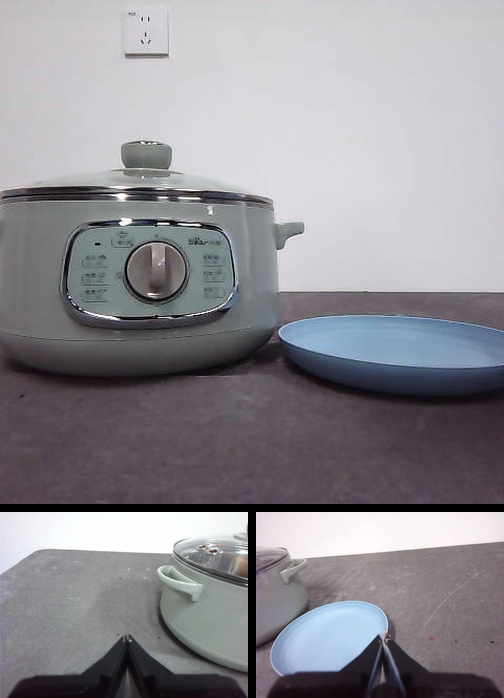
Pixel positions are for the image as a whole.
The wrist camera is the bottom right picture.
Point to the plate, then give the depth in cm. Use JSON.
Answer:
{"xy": [330, 636], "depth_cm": 32.6}

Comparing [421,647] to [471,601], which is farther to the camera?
[471,601]

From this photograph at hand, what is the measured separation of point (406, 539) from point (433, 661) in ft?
1.898

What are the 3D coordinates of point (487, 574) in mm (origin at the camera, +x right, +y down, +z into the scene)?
(268, -78, 450)

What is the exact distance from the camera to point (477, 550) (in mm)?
599

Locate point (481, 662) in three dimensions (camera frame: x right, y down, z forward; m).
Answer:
(0.135, 0.080, 0.241)

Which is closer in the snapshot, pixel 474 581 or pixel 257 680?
pixel 257 680

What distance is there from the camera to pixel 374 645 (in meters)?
0.106

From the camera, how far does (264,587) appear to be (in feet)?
0.975

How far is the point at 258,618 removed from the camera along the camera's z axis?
0.975ft

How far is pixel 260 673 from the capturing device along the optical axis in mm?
278

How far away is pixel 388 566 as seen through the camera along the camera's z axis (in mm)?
605

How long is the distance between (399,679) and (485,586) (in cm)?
40.6

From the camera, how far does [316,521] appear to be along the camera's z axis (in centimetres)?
74.4

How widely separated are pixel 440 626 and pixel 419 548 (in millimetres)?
494

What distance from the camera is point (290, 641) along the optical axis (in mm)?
322

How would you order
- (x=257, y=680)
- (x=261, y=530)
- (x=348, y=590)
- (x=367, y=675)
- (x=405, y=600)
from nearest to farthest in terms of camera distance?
(x=367, y=675)
(x=257, y=680)
(x=405, y=600)
(x=348, y=590)
(x=261, y=530)

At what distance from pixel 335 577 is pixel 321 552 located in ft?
1.013
